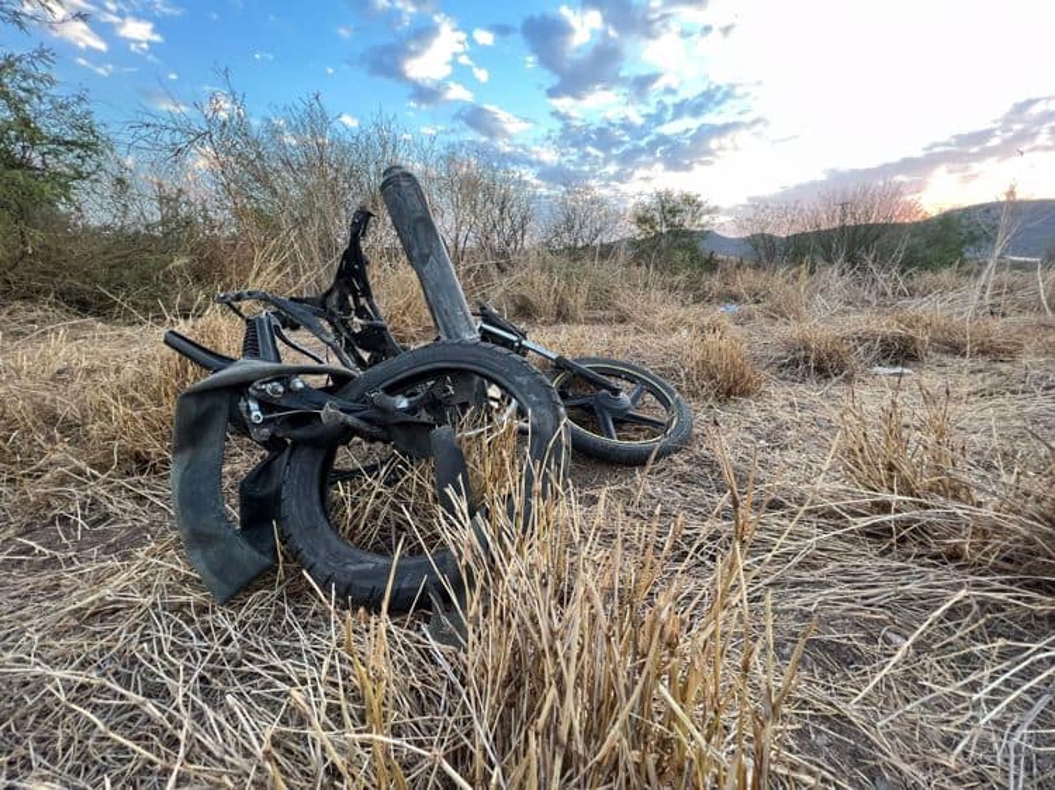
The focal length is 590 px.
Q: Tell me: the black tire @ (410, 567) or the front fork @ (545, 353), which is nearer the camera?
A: The black tire
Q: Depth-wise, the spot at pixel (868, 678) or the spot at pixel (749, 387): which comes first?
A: The spot at pixel (868, 678)
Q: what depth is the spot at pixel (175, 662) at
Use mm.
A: Approx. 963 millimeters
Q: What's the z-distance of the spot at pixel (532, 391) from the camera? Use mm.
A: Approx. 1277 millimeters
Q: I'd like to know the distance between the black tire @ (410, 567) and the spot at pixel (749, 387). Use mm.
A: Approx. 1625 millimeters
